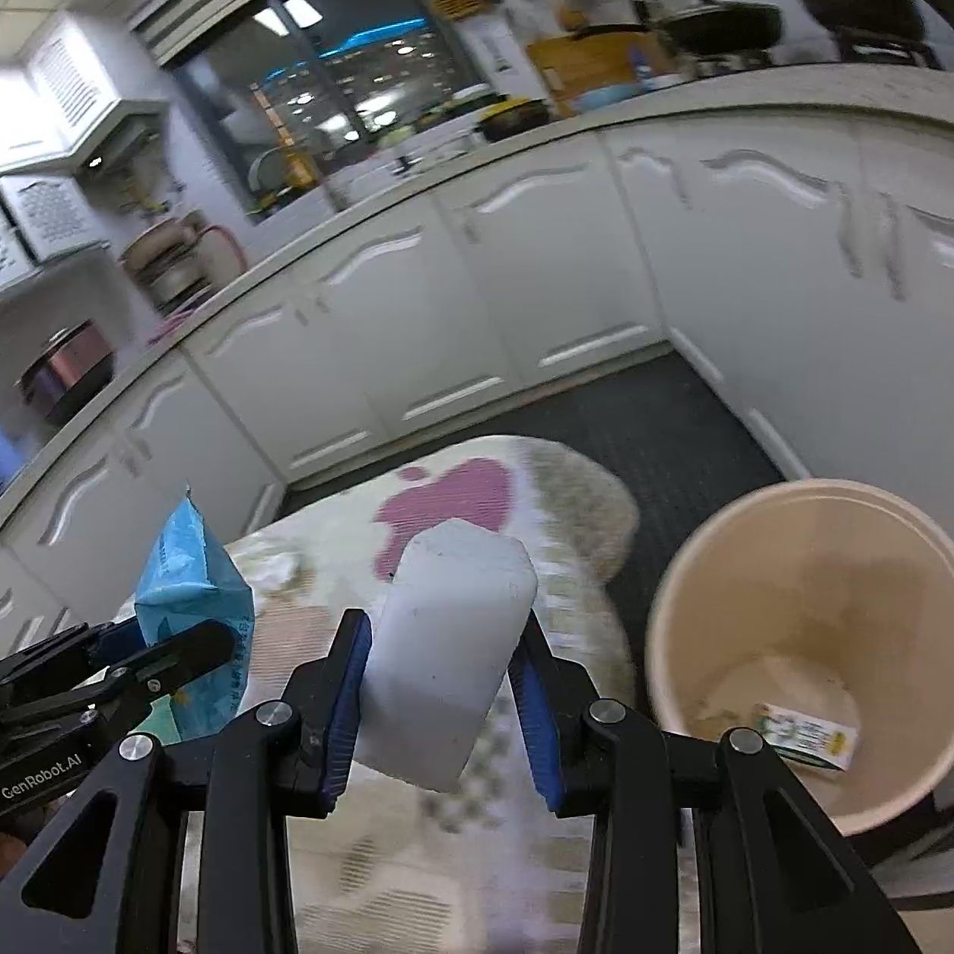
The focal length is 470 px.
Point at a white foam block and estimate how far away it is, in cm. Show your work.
Location: (448, 629)
Edge pixels: (375, 628), (503, 676)
Apparent span = √((503 − 375)² + (676 − 628)²) = 137 px
Actual span ≈ 3.1 cm
Depth = focal length × actual span ÷ apparent span = 470 × 3.1 ÷ 137 = 10.6 cm
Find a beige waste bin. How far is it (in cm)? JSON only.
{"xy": [825, 598], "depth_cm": 32.7}
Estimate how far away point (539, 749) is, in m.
0.079
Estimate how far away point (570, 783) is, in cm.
6.4
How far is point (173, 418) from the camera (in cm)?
123.3
